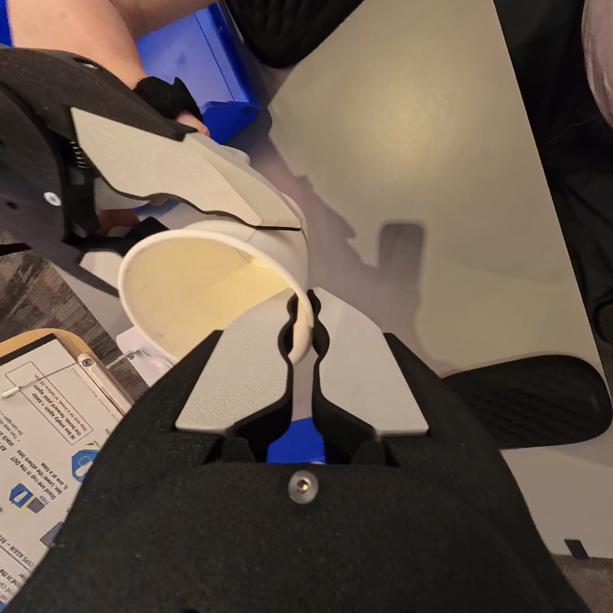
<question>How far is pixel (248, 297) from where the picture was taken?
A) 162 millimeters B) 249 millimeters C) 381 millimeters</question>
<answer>A)</answer>
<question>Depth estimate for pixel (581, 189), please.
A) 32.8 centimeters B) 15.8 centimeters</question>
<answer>A)</answer>
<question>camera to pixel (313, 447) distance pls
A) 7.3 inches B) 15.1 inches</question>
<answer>B)</answer>
